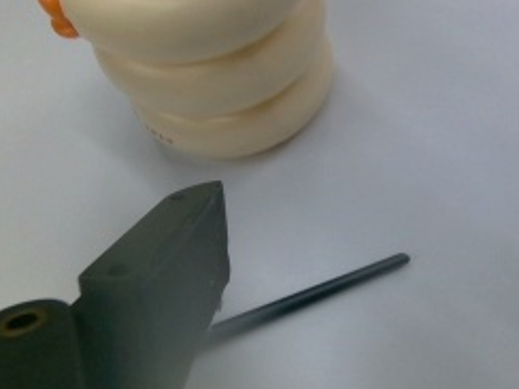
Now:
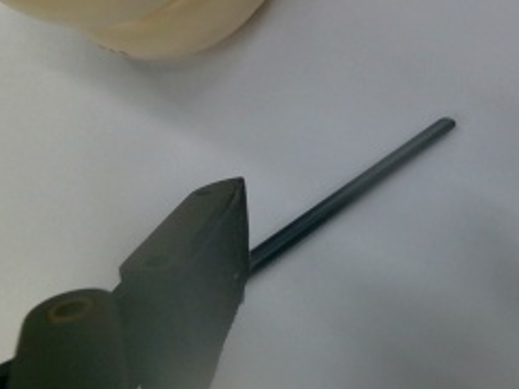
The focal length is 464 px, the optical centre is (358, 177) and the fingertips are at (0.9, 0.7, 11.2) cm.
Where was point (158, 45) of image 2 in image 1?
[196, 143]
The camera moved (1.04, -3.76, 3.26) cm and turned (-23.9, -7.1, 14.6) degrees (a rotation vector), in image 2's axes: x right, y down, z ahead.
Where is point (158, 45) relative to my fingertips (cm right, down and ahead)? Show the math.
In image 1: (196, 143)
Lens distortion: small
Corrected for the turn = (196, 143) rotated by (23.9, 7.1, -14.6) degrees = (215, -22)
Disparity in y = -22 − 45 = -67 px
Pixels from centre = -22 − 177 = -199 px
Depth = (focal length × move down − pixels from centre × move ahead) / disparity = (464 × (-3.76) − (-199) × 3.26) / (-67) = (-1744.64 − (-648.74)) / (-67) = -1095.9 / (-67) = 16.4 cm
Right of the camera = (x − centre x) × depth / focal length = (158 − 358) × 16.4 / 464 = -7.1 cm
Down from the camera = (y − centre y) × depth / focal length = (45 − 177) × 16.4 / 464 = -4.7 cm
Offset = (right, down, depth) − fingertips = (-7.1, -4.7, 16.4) − (0.9, 0.7, 11.2) = (-8.0, -5.4, 5.2) cm
Between the fingers? no
